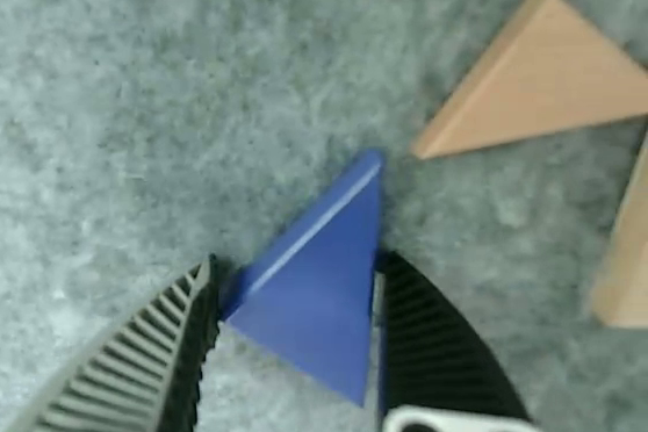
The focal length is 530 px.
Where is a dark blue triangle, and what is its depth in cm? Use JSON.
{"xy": [312, 297], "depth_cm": 11.4}
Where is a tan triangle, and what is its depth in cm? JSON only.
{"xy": [538, 78], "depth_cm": 9.5}
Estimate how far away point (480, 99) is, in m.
0.096
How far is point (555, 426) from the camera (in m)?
0.150
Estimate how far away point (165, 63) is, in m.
0.103
